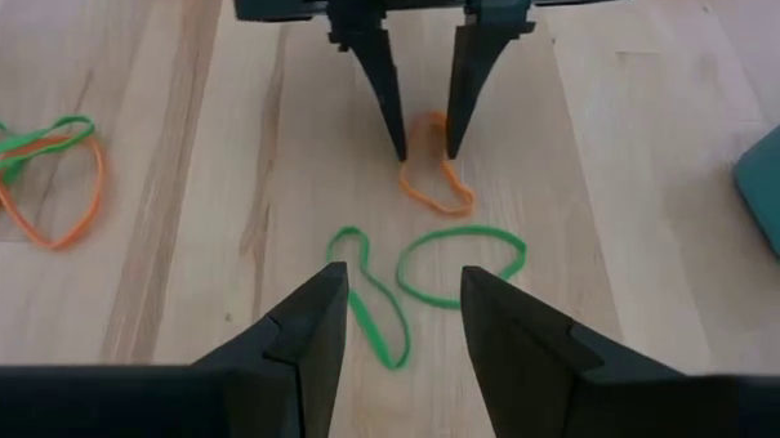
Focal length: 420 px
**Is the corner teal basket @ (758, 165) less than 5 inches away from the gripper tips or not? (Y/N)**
N

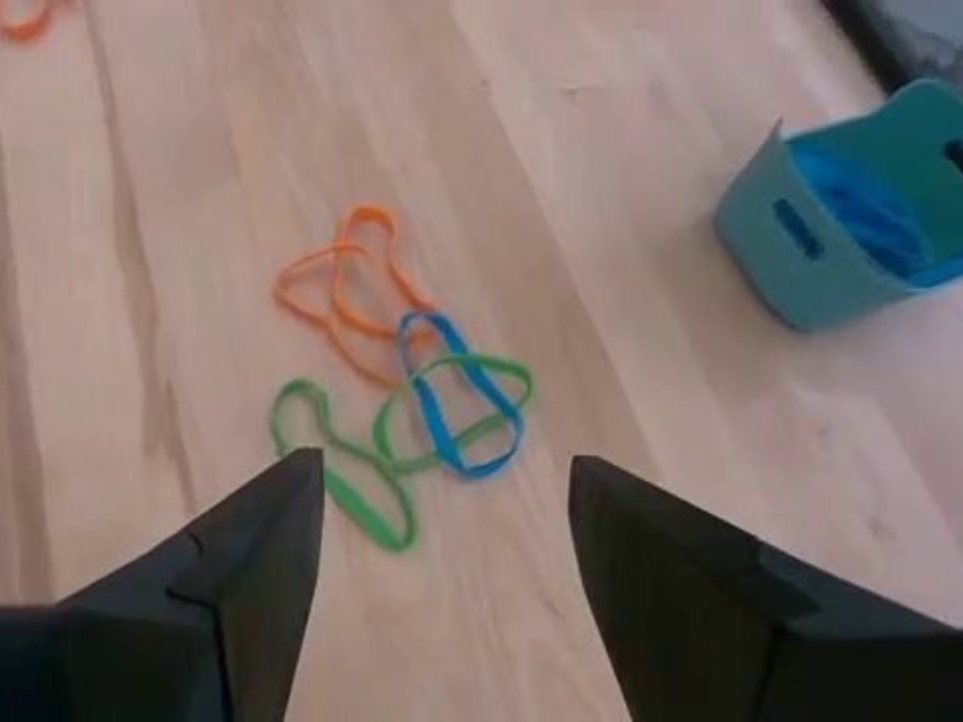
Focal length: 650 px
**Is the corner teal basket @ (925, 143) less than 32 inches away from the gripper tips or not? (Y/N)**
Y

